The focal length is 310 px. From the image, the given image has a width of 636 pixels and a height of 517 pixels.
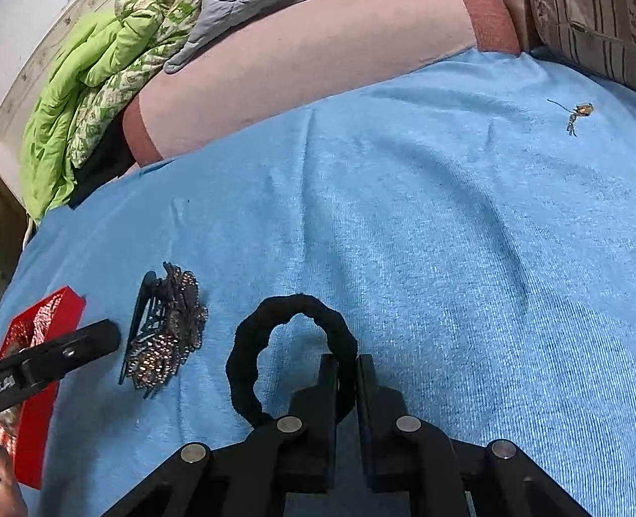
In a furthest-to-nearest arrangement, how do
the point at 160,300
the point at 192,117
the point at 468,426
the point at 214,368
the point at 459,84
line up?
the point at 192,117 → the point at 459,84 → the point at 160,300 → the point at 214,368 → the point at 468,426

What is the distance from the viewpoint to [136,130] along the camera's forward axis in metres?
0.523

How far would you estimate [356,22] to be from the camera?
0.390 meters

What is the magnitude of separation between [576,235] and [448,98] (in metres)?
0.228

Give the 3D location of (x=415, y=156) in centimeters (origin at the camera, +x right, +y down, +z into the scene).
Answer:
(7.9, -8.5, 23.8)

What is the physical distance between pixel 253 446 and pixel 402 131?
0.937 feet

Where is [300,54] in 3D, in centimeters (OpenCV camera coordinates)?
(-3.4, -33.3, 42.6)

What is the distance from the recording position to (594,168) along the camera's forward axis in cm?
16.1

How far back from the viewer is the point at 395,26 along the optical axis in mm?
383

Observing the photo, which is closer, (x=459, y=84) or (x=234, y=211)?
(x=234, y=211)

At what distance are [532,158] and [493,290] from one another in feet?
0.439

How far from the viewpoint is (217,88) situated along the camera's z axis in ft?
1.526

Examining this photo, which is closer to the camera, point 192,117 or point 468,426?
point 468,426

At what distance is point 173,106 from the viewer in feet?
1.596

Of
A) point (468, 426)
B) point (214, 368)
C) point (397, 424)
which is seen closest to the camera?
point (397, 424)

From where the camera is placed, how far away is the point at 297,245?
219 mm

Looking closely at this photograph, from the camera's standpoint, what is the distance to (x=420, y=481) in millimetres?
53

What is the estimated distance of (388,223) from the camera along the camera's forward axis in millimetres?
199

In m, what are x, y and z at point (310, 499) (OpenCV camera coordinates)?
(-0.005, 0.104, 0.105)

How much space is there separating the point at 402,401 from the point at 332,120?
33.7cm

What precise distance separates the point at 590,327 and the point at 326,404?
0.130m

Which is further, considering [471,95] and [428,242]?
[471,95]

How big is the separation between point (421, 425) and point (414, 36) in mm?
529
